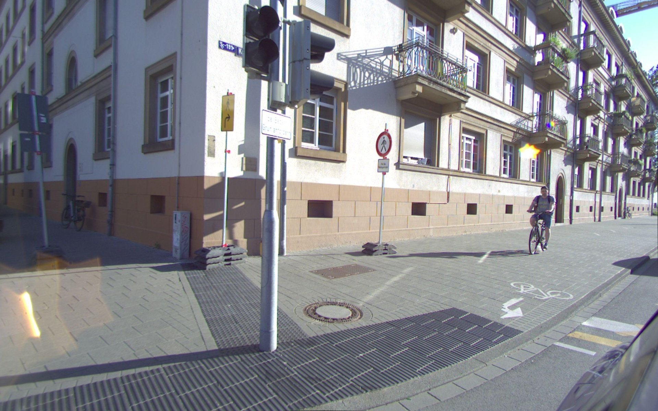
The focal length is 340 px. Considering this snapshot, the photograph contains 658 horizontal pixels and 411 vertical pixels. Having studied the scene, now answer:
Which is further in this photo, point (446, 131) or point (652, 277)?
point (446, 131)

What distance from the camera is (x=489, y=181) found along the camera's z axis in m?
14.3

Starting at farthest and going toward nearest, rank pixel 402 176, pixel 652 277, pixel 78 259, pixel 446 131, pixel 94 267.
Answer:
pixel 446 131, pixel 402 176, pixel 652 277, pixel 78 259, pixel 94 267

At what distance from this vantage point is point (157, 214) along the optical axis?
7.95m

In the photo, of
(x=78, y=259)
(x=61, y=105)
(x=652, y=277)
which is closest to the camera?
(x=78, y=259)

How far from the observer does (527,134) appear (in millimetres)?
16799

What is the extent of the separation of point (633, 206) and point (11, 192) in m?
55.7

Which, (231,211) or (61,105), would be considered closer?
(231,211)

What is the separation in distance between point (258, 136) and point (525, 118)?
579 inches

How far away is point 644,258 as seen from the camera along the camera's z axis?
9.04 m

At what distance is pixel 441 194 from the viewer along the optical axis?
12.0 metres

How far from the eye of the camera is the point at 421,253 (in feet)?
26.5

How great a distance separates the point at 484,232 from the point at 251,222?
9880 mm

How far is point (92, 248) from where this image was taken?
24.7 feet

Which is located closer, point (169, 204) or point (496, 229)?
point (169, 204)

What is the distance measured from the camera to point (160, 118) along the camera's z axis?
8.49 metres

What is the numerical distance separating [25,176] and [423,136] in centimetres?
2103

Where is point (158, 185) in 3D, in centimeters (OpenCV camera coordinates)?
(-388, -36, 794)

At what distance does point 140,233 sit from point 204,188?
317 cm

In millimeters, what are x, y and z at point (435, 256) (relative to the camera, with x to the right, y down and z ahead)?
(2515, 1211, 7748)

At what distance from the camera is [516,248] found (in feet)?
31.2

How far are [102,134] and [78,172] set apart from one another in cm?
222

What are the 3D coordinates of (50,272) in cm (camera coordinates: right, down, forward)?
(-443, 111, 550)
